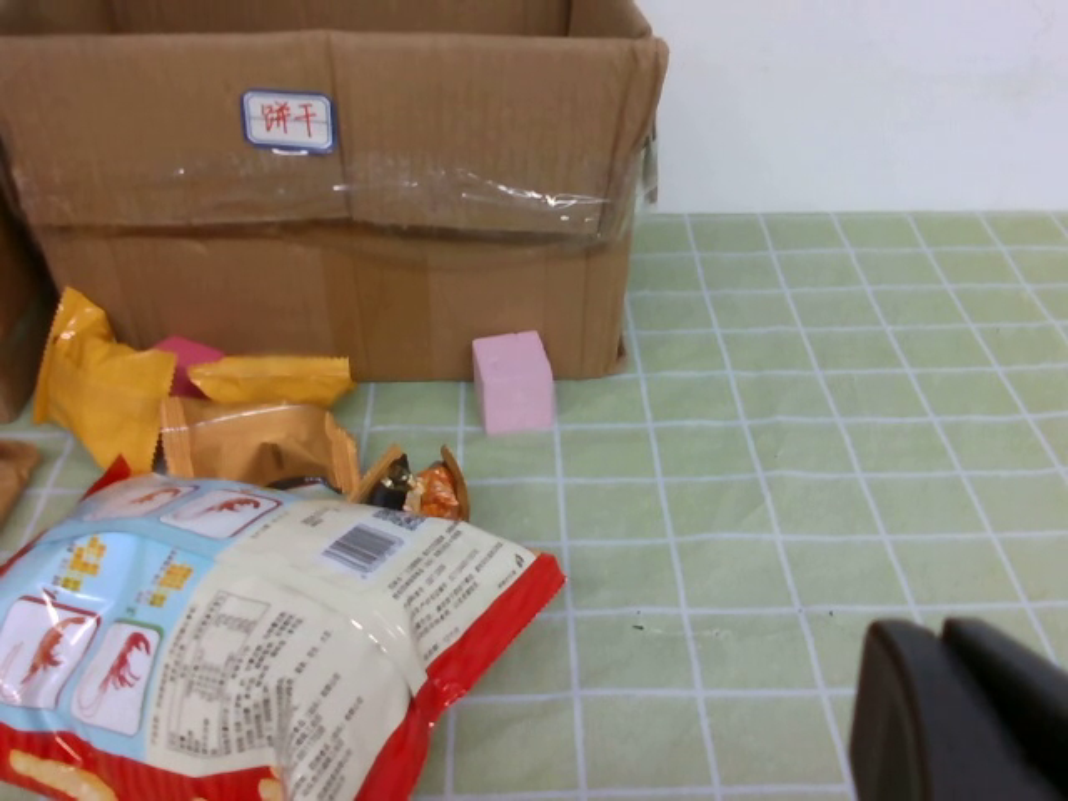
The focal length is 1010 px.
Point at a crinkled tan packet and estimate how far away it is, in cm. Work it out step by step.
Pixel: (254, 443)
Edge pixels: (162, 431), (356, 455)
Apparent span = √((356 − 162)² + (455 − 431)²) = 195 px
Physical span ≈ 9.3 cm
Depth = focal length × physical span / apparent span = 1010 × 9.3 / 195 = 48.2 cm
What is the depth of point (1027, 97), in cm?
69.5
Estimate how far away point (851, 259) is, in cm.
68.8
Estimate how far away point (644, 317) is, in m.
0.630
